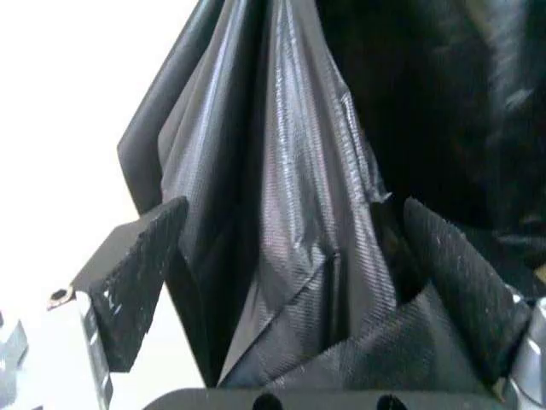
How far does the point at x=14, y=98 lie from the point of view of this shot? Use millimeters. Number only.
=> 156
How far does the point at x=130, y=43 lie from the point of view of this shot? Use millimeters. Number only.
=> 164
How far does the point at x=34, y=172 lie from the point of view of this shot? Use millimeters. Number only.
=> 170
How far does the point at x=72, y=24 lie from the point of view of this shot? Use millimeters. Number only.
=> 153
